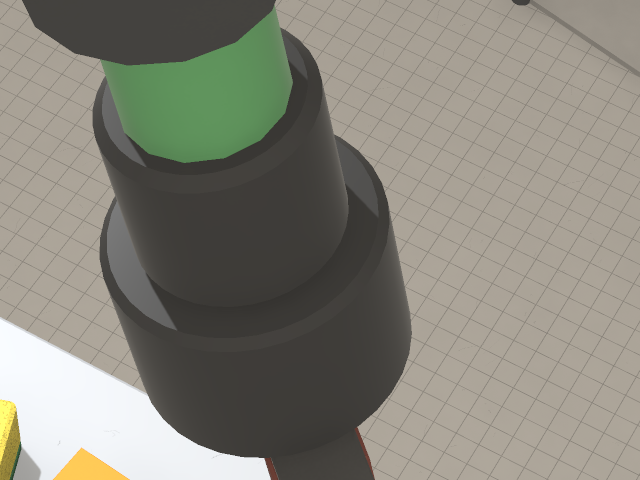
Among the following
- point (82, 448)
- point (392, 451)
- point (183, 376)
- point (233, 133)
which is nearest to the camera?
point (233, 133)

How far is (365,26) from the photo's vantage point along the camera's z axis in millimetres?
2285

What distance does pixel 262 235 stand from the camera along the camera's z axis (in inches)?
21.23

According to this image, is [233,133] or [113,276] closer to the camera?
[233,133]

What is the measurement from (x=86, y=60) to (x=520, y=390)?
545mm

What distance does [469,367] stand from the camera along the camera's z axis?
2065mm

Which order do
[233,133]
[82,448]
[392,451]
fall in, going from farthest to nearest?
[392,451] → [82,448] → [233,133]

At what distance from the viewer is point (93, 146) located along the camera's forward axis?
7.181ft

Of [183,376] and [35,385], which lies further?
[35,385]

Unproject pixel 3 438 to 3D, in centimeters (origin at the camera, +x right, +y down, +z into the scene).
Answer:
(-13.4, 8.4, 97.7)

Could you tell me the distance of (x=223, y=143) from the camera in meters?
0.521

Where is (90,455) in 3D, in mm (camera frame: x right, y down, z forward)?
(-97, 91, 972)

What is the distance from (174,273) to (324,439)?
2.70 inches

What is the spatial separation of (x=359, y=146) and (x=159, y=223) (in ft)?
5.468

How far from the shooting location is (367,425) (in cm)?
202.8

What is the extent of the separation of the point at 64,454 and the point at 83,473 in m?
0.050

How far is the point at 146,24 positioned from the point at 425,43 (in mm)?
1810

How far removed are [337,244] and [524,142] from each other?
166.0cm

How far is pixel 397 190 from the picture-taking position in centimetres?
217.3

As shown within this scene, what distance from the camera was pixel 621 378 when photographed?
6.775 feet

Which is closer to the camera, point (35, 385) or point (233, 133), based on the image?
point (233, 133)

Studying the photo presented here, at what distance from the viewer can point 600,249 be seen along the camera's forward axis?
2144mm

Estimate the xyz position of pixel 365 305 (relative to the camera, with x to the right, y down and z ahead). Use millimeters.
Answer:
(11, 16, 568)
